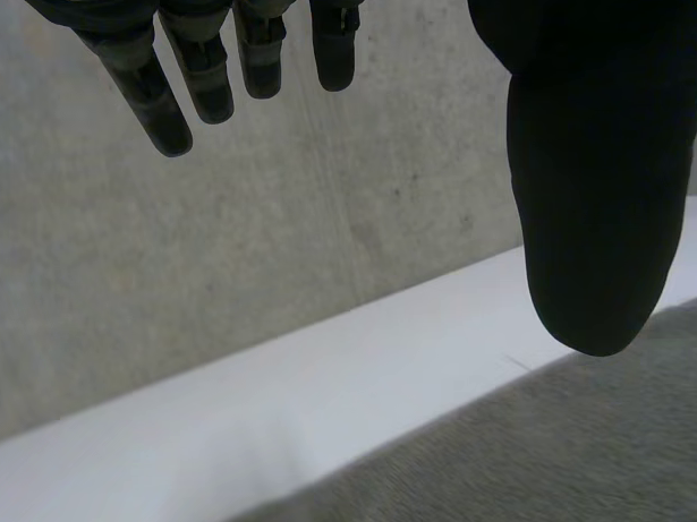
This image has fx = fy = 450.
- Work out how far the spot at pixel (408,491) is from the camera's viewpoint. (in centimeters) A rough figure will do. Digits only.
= 30
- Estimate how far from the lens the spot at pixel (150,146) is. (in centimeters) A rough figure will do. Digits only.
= 56
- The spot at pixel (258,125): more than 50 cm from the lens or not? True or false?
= True
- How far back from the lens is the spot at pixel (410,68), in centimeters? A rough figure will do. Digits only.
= 68
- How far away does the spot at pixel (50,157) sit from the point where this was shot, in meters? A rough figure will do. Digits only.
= 0.53
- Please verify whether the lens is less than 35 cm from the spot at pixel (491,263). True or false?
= False
